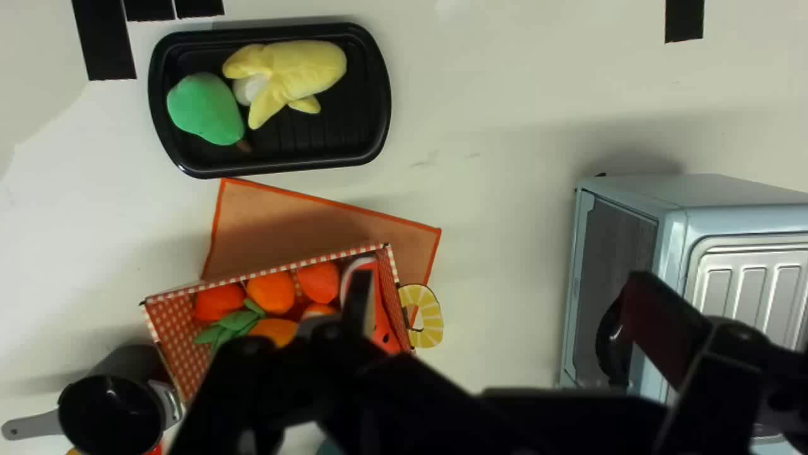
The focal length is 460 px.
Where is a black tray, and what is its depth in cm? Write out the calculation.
Pixel: (301, 141)
Endpoints: (150, 107), (389, 93)
Size in pixels = sqrt((389 - 150)**2 + (107 - 93)**2) = 239 px
True size ~ 25.8 cm
Distance from the camera = focal length * true size / size in pixels = 460 * 25.8 / 239 = 49.7 cm
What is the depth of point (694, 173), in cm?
61.8
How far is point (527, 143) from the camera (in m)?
0.58
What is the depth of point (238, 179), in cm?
55.5
